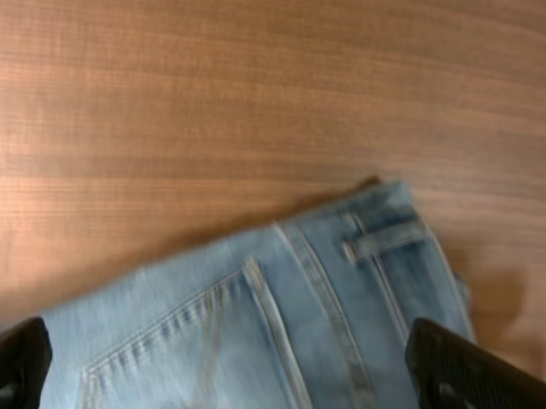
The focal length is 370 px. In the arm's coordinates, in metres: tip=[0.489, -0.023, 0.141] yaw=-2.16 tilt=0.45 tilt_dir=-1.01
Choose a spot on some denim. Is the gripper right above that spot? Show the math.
Denim: at (262, 322)
Going straight down, the gripper lands at: (184, 246)
Offset right in the image ≈ 0.053 m
Offset up in the image ≈ -0.054 m
Image right, in the arm's axes = (cos(yaw), sin(yaw)) = (cos(-2.16), sin(-2.16)) = (-0.556, -0.831)
Image up, in the arm's axes = (-sin(yaw), cos(yaw)) = (0.831, -0.556)
Move = offset right × image right + offset up × image up = 0.053 × (-0.556, -0.831) + (-0.054) × (0.831, -0.556) = (-0.074, -0.014) m
New position = tip + move = (0.489, -0.023) + (-0.074, -0.014) = (0.415, -0.037) m
Distance to move = √((-0.074)² + (-0.014)²) = 0.075 m
Lined up (within 0.02 m)? 0.075 ≥ 0.02, so no
